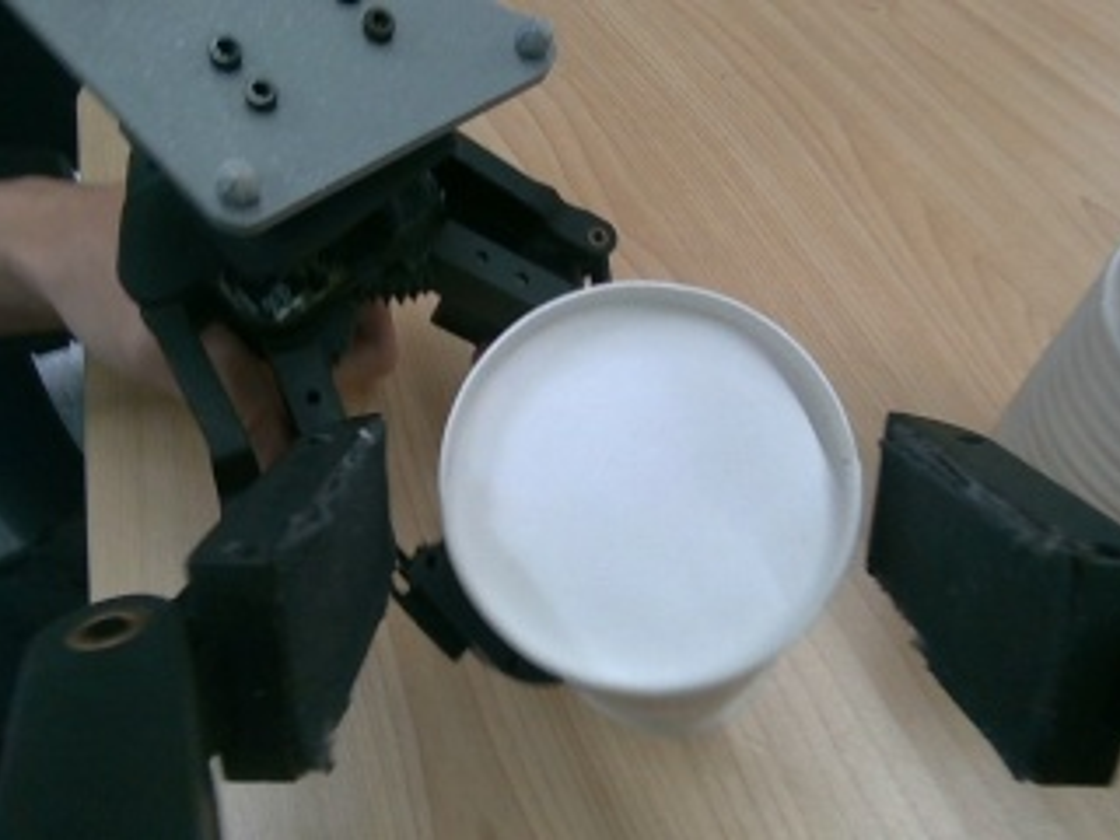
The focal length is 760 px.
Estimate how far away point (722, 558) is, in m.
0.122
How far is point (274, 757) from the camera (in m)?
0.072
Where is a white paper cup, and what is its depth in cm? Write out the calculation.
Pixel: (652, 470)
Endpoints: (495, 348), (804, 633)
Size in pixels = √((804 - 495)² + (633 - 348)²) = 420 px
True size ≈ 6.9 cm
Distance from the camera = focal length × true size / size in pixels = 760 × 6.9 / 420 = 12.5 cm
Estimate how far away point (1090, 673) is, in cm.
7.1
